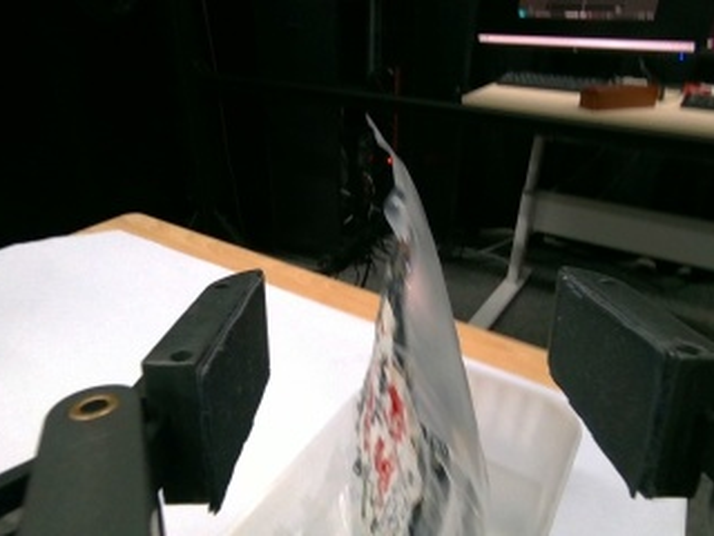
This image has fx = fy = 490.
Query: What's the distance from my viewpoint to the spot at pixel (12, 356)?
Result: The depth is 45.4 cm.
Query: Tell me how far into the scene the spot at pixel (224, 293) sits, measured from the camera.
Result: It's about 8.8 cm away.
Query: How far off is the spot at pixel (121, 262) from the spot at pixel (654, 25)?
Result: It's about 149.0 cm.
Query: Between the spot at pixel (224, 293) and the spot at pixel (491, 121), what's the distance?
Result: I'd say 111.5 cm.
